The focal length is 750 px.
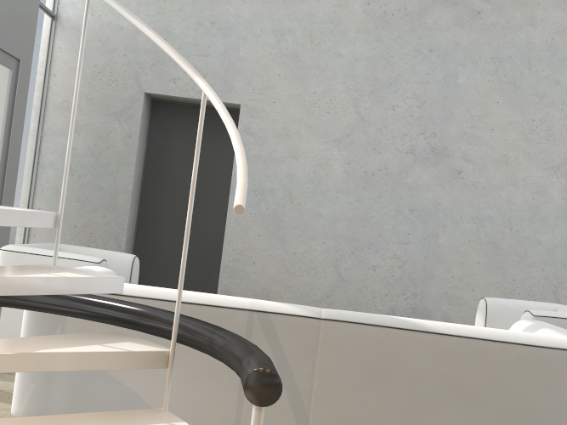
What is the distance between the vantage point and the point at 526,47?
6966 millimetres

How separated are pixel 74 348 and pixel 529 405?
76.9 inches

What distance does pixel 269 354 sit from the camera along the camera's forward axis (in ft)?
10.6

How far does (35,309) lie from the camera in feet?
9.75

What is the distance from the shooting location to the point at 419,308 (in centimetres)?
695

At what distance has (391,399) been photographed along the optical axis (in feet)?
10.6

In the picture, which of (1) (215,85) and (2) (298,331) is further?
(1) (215,85)

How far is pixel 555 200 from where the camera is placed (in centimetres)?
694

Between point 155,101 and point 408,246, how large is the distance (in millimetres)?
2813

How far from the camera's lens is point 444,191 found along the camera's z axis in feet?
22.8

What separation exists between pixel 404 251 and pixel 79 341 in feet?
15.8

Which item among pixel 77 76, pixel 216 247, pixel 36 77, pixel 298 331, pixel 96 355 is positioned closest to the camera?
pixel 96 355

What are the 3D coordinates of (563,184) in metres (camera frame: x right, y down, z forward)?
(2.60, -0.26, 6.94)

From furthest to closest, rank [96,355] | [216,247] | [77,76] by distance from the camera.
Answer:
[216,247] → [77,76] → [96,355]

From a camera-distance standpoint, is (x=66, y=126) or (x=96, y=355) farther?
(x=66, y=126)

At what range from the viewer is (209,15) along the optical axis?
702cm

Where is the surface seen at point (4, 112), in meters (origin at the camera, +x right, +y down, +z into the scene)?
(-2.20, -0.79, 6.01)

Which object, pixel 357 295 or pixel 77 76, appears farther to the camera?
pixel 357 295

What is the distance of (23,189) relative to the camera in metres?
6.85

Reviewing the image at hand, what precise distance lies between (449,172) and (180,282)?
4877 mm

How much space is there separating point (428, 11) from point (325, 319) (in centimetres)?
456

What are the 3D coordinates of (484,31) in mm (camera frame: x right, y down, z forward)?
(1867, -1689, 6973)

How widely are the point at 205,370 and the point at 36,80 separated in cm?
445
